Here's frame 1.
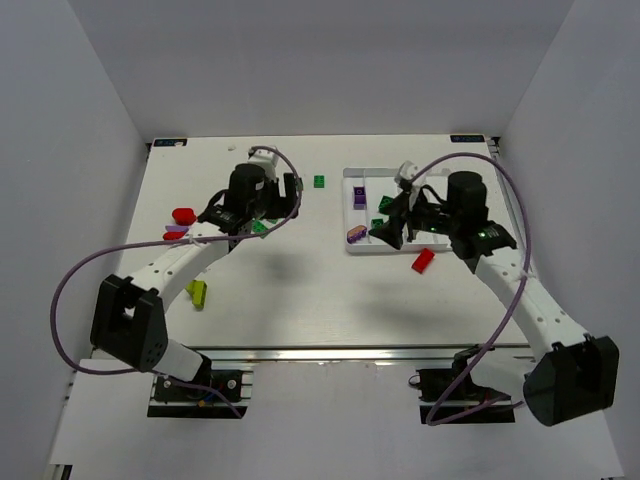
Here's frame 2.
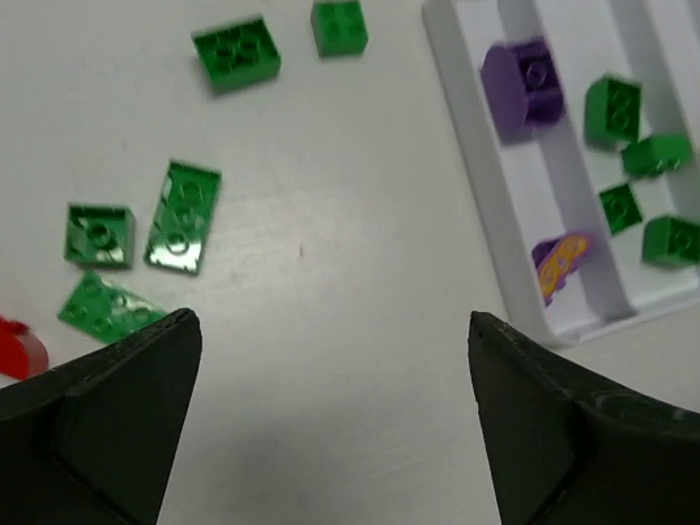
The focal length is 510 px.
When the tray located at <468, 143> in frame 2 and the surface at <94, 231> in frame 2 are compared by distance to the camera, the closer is the surface at <94, 231> in frame 2.
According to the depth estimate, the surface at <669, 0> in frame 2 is 43.1 centimetres from the camera.
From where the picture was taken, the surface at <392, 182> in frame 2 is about 35.2 centimetres away.
